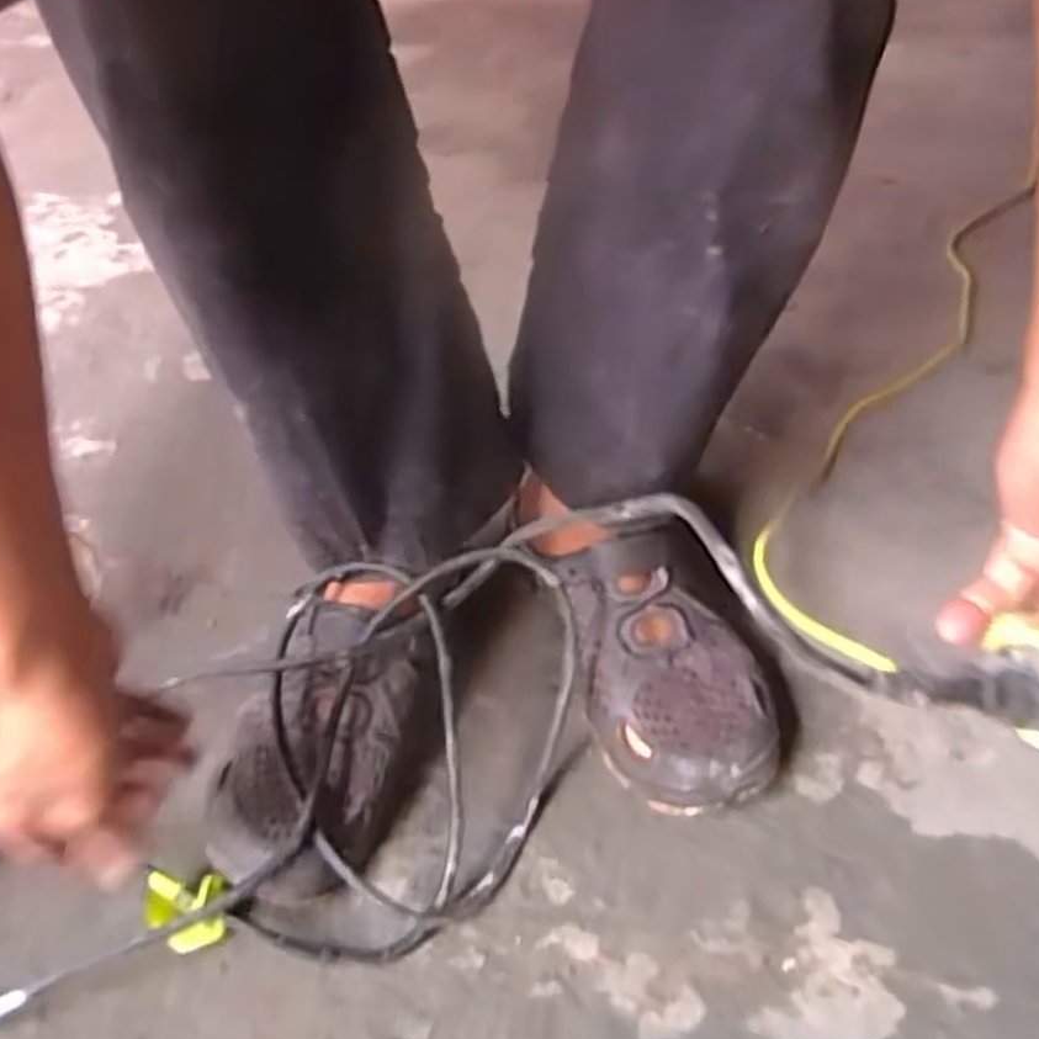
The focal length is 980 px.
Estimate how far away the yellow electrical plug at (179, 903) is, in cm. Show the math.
Endpoints: (181, 878), (181, 956)
Actual size ≈ 4.1 cm
Size in pixels = 956 - 878 = 78 px
Distance = focal length · actual size / size in pixels = 980 · 4.1 / 78 = 51.5 cm
